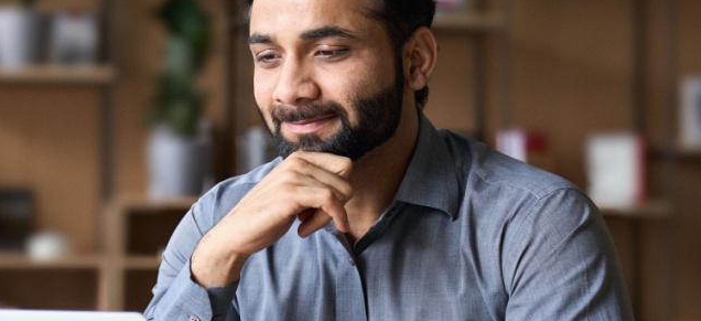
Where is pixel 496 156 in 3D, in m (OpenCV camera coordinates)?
(0.18, -0.01, 1.70)

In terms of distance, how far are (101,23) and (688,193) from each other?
2.11 metres

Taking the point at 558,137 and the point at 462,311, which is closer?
the point at 462,311

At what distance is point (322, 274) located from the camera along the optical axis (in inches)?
65.7

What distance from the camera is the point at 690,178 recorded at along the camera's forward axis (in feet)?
15.9

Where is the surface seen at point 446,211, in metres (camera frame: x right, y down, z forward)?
(0.11, 0.06, 1.63)

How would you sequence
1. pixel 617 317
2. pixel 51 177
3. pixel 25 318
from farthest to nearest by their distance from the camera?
pixel 51 177 > pixel 617 317 > pixel 25 318

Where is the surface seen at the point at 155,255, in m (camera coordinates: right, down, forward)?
(-0.64, 0.31, 4.43)

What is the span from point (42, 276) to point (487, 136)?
1.57 metres

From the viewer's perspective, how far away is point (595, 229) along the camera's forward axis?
154cm

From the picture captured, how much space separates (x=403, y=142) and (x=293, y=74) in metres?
0.20

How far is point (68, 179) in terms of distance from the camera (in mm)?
4525

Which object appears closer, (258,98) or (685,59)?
(258,98)

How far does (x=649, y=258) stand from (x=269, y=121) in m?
3.43

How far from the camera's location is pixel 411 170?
5.42 ft

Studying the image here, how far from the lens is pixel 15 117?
4.49 meters

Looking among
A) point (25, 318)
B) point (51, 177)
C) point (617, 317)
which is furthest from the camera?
point (51, 177)

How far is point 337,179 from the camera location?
1538mm

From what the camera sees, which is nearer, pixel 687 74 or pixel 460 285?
pixel 460 285

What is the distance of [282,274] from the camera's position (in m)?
1.69

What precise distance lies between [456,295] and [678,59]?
3.44m

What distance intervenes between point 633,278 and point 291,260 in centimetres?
330

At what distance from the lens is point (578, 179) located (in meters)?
4.80
